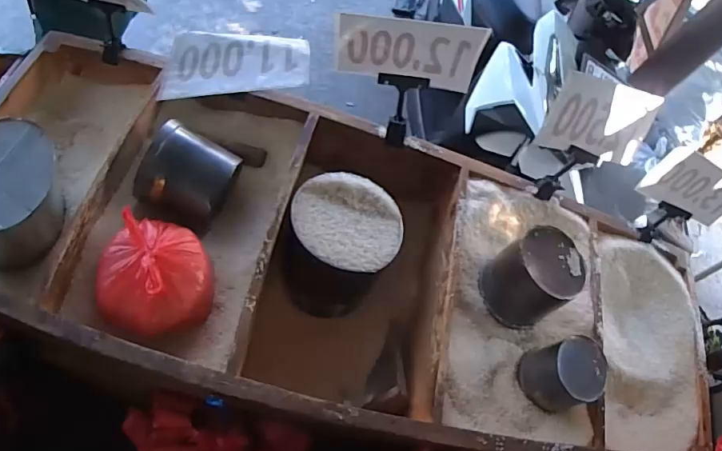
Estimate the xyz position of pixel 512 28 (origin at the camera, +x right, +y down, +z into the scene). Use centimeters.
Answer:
(51.5, -72.4, 161.7)

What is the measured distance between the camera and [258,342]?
838mm

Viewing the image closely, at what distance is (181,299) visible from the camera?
637mm

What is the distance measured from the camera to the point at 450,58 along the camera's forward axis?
0.73 m

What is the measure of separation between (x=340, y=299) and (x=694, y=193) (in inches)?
28.11

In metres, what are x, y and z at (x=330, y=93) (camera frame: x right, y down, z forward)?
(-0.136, -0.543, 1.986)

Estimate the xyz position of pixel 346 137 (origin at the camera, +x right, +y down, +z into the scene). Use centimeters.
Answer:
(-3.1, -16.8, 93.9)

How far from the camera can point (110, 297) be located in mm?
636

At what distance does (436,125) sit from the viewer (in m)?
1.65

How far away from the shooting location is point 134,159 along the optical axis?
2.648 feet

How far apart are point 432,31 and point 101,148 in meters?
0.60

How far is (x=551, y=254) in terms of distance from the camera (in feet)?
2.42

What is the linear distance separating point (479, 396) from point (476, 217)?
317 mm

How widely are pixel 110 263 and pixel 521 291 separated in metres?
0.65

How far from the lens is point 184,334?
0.68 metres

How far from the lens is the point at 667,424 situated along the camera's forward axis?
2.464 feet

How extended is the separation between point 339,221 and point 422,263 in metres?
0.23
